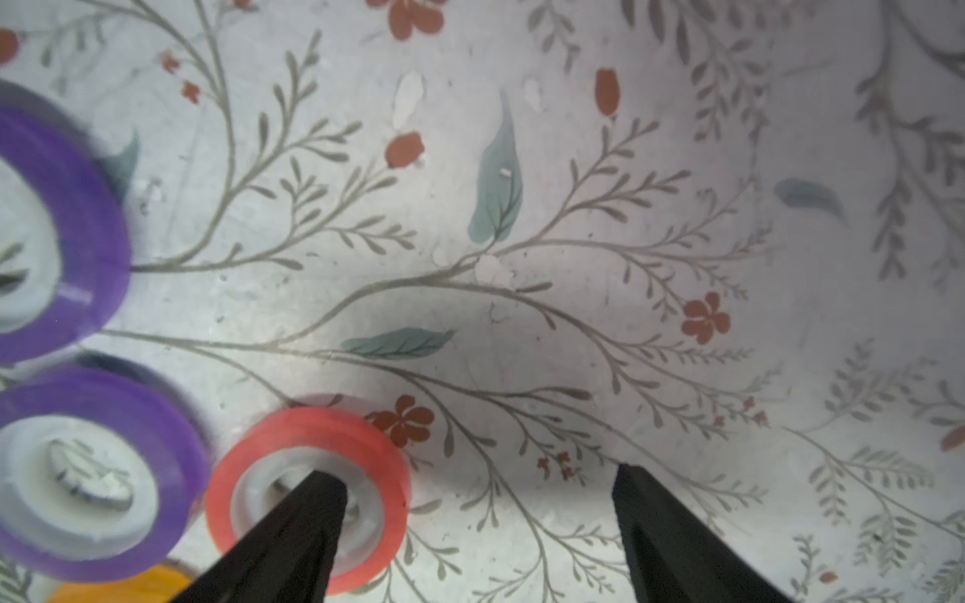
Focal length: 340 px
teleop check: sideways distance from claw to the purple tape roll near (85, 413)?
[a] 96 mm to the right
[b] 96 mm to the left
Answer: [b] 96 mm to the left
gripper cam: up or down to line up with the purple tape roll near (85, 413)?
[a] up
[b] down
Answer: [a] up
